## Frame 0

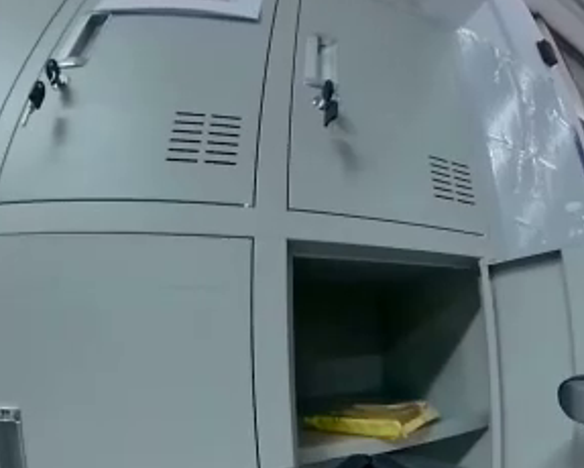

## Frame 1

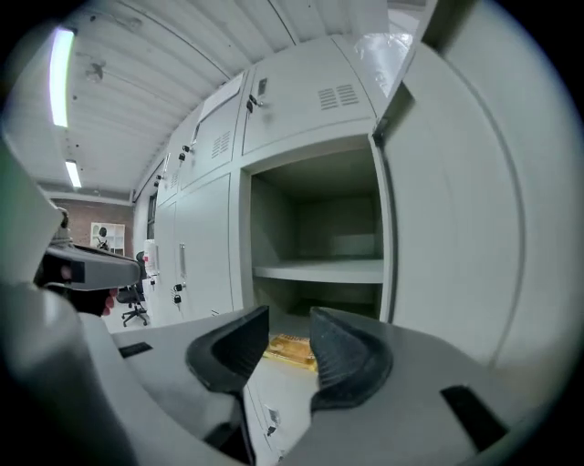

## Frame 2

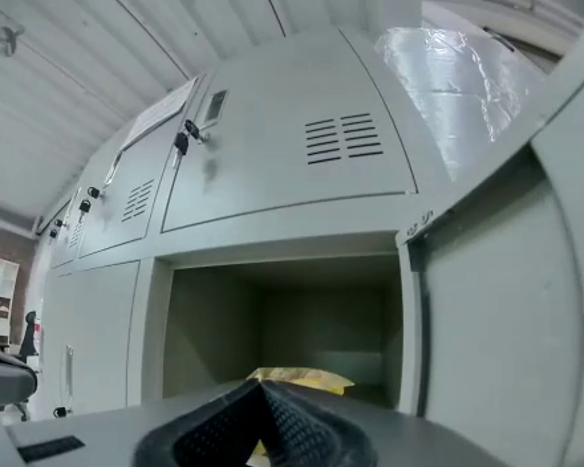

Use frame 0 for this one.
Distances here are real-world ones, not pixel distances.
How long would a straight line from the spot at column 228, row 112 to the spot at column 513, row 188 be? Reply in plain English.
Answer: Straight line: 465 mm.
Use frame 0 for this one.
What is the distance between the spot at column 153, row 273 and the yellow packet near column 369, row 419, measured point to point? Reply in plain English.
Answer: 269 mm or so.
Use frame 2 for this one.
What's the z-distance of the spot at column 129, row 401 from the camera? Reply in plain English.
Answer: Looks like 128 mm.
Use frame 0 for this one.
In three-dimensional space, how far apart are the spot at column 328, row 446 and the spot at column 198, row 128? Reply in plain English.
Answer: Approximately 349 mm.
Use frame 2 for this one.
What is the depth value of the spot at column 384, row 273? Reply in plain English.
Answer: 343 mm from the camera.
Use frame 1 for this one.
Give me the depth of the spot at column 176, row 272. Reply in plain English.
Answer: Maybe 372 mm.
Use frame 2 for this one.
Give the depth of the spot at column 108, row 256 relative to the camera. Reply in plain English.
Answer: Somewhere near 229 mm.
